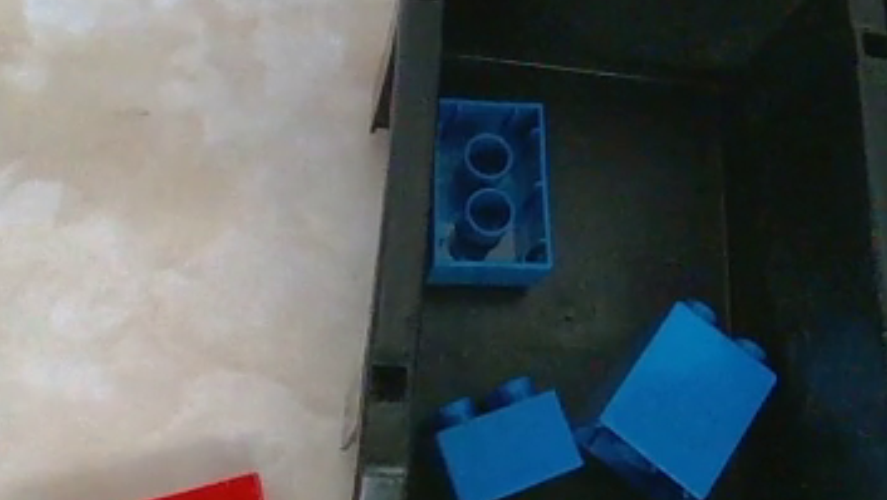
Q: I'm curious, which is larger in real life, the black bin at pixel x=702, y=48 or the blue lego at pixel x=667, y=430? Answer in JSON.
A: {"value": "black bin"}
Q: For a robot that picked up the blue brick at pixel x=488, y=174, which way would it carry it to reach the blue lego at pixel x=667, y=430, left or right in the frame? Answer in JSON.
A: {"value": "right"}
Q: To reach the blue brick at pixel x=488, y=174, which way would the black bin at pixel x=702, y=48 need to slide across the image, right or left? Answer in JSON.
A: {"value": "left"}
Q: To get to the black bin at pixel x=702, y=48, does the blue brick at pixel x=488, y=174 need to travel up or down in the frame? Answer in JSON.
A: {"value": "up"}
